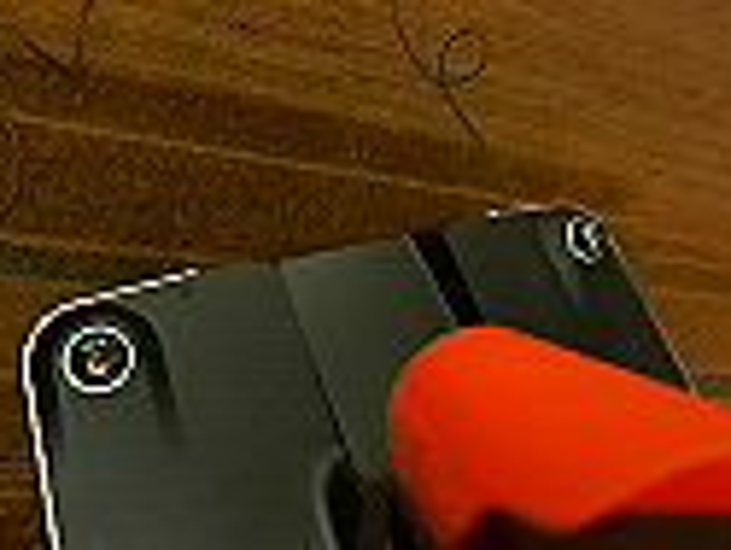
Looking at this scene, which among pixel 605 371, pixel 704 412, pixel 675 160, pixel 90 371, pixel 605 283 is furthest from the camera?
pixel 675 160

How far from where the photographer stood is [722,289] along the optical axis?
1.204 metres

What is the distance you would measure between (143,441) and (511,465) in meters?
0.383

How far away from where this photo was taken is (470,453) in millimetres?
117

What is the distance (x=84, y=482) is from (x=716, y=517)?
0.413m

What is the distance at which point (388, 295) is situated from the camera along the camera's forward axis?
1.843 ft

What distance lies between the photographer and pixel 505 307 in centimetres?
59.5

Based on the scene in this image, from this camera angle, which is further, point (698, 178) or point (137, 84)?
point (698, 178)

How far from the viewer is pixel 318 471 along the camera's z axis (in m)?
0.456

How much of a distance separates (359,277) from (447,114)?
0.584 m

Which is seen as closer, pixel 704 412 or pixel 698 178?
pixel 704 412

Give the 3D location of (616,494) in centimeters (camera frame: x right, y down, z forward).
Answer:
(3.8, 3.3, 8.4)

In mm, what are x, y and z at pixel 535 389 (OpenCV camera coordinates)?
(39, 26, 125)

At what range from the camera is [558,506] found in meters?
0.090

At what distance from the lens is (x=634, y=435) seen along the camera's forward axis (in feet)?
0.317

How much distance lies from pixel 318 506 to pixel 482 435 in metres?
0.354

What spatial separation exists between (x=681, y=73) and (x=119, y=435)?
57.97 inches

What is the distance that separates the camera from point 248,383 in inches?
18.43

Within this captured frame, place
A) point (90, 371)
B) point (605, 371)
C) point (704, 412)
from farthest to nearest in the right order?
point (90, 371), point (605, 371), point (704, 412)

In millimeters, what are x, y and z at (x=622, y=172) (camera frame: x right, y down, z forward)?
(543, -218, 1177)

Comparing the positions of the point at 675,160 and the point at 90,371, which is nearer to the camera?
the point at 90,371

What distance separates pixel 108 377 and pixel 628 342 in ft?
1.810

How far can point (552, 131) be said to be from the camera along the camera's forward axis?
3.697 feet
